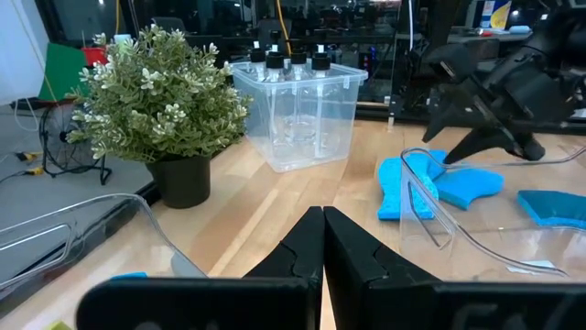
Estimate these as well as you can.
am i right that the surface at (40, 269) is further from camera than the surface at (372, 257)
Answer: Yes
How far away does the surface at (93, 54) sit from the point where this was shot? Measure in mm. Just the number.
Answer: 2535
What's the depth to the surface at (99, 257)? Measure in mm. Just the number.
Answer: 321
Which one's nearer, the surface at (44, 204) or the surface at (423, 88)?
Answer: surface at (423, 88)
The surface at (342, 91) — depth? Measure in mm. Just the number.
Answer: 461
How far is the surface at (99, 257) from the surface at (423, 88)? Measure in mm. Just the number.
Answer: 669
